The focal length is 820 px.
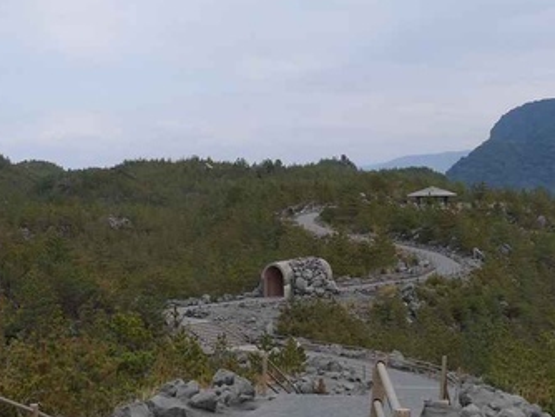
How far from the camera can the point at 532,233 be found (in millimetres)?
51710

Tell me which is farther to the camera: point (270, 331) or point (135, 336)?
point (270, 331)

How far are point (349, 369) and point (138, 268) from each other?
1951 cm

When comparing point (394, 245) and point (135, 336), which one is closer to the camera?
point (135, 336)

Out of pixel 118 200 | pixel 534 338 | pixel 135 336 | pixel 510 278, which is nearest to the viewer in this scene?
pixel 135 336

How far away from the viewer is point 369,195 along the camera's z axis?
2357 inches

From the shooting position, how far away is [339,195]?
5868 cm

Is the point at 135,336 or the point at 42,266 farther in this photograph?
the point at 42,266

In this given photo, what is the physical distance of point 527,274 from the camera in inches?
1675

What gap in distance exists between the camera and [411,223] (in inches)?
2024

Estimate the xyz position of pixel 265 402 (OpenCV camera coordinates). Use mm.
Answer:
(-218, 3277, 14141)

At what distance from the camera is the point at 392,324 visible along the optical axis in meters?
30.7

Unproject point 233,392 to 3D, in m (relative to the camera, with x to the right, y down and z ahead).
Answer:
(-0.72, 2.99, 13.57)

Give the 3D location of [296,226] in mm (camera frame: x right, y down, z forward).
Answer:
(1091, 1039, 47762)

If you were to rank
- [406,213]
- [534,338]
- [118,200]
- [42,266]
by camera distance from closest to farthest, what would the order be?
[42,266], [534,338], [406,213], [118,200]

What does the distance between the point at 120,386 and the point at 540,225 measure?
47.5 metres

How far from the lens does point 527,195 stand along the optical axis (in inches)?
2489

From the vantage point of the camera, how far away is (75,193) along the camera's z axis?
230 ft

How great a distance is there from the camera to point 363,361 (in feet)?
77.3

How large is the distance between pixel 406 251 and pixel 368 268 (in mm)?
4605

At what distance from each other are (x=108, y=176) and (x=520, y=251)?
41.1 meters

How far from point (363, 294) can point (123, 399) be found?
2270 centimetres

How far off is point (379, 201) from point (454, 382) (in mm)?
37009
